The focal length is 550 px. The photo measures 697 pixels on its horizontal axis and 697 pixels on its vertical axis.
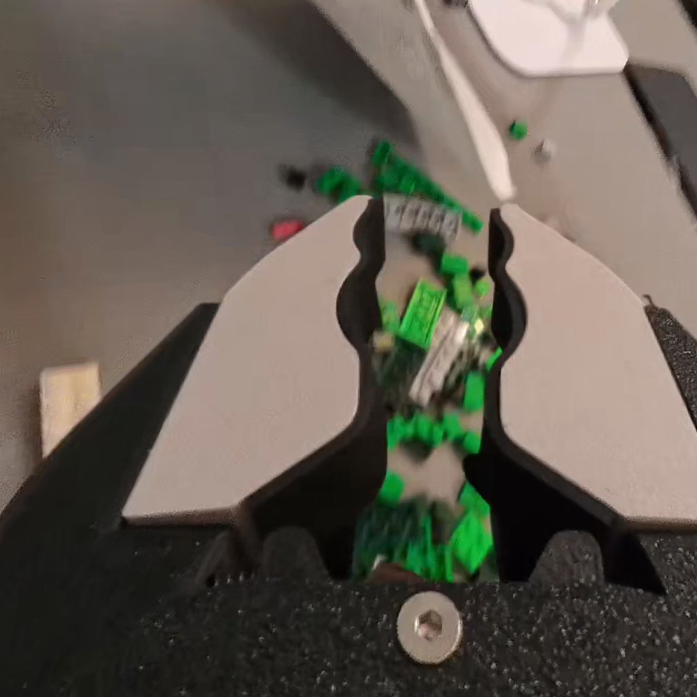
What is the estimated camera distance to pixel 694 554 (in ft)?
0.193

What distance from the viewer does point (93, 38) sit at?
25.0 cm

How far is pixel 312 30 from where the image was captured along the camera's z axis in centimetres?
29.9

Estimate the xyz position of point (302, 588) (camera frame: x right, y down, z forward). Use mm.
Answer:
(-3, 22, 58)

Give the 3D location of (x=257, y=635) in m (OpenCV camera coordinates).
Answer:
(-0.007, 0.024, 0.056)

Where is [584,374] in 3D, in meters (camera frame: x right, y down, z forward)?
(0.035, 0.003, 0.078)

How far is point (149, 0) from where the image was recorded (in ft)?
0.873

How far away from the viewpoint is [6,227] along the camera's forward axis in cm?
22.0

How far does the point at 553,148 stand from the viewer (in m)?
0.337

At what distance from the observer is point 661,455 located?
0.220 ft

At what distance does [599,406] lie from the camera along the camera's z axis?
7.3 cm

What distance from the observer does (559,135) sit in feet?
1.164
